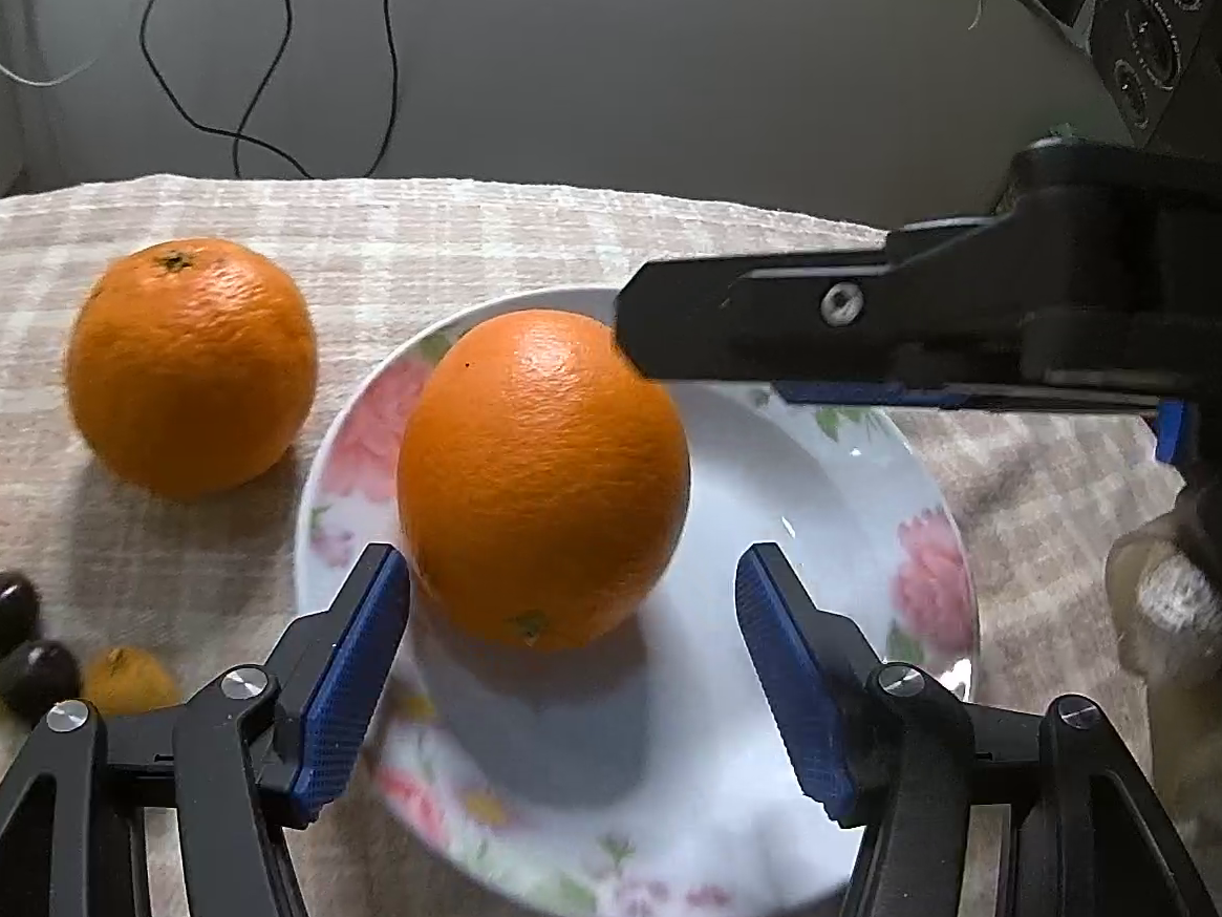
Operator: With the white floral plate at column 617, row 782 as the reference, is the large orange at column 541, row 460 down or up on screen?
Robot: up
Operator: Does the large orange at column 541, row 460 span less than 4 centimeters in width? Yes or no?
Robot: no
